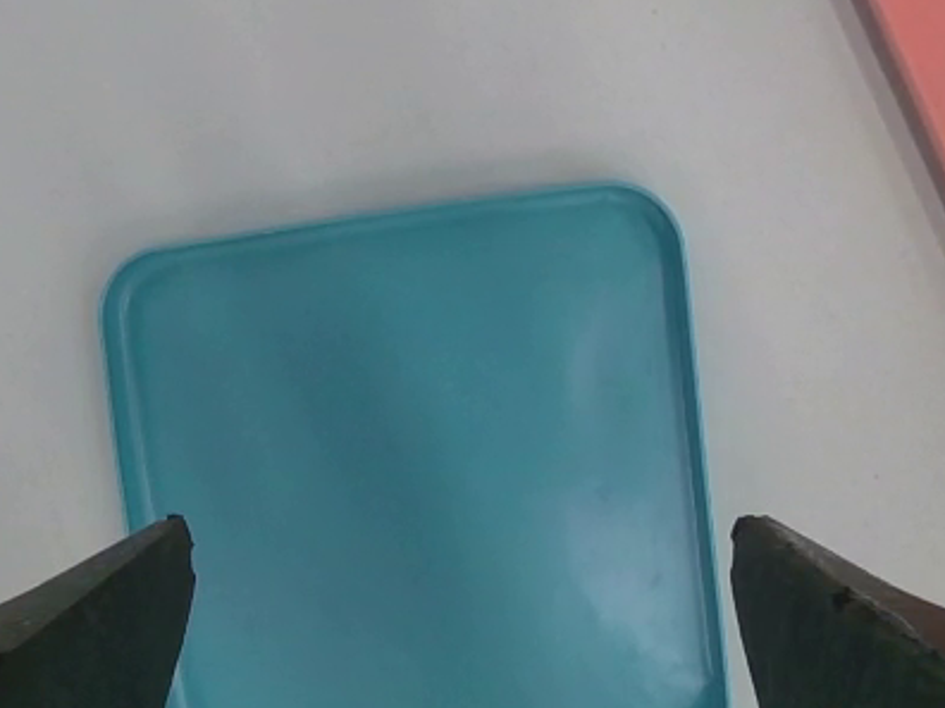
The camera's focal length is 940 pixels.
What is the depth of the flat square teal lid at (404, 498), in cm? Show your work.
Physical span ~ 19.2 cm
Edge pixels: (129, 527), (704, 468)
Span in pixels = sqrt((704 - 129)**2 + (527 - 468)**2) = 578 px
Depth = focal length * physical span / span in pixels = 940 * 19.2 / 578 = 31.2 cm
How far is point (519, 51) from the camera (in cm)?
28.6
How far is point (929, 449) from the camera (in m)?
0.290
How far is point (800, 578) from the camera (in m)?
0.119
